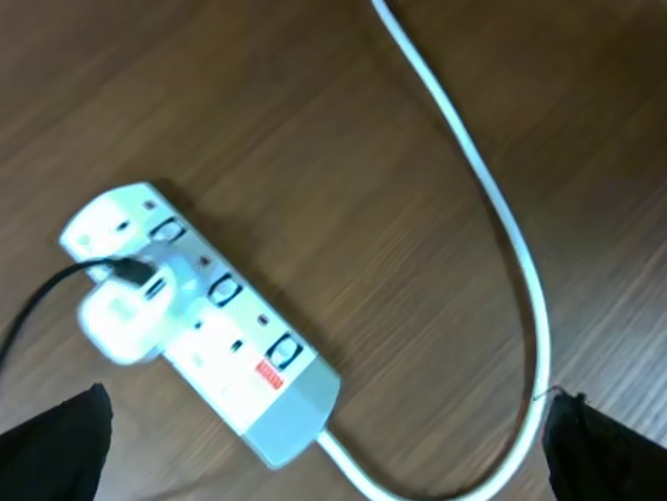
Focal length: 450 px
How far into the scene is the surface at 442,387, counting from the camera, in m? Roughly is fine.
Approximately 0.30 m.
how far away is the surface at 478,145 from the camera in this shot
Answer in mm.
It's 332 mm away.
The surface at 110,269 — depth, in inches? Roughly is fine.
The surface at 110,269 sits about 10 in away.
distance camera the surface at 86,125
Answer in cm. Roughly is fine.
It's about 34 cm away.
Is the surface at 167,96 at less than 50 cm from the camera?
Yep
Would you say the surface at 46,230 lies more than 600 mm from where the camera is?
Nope
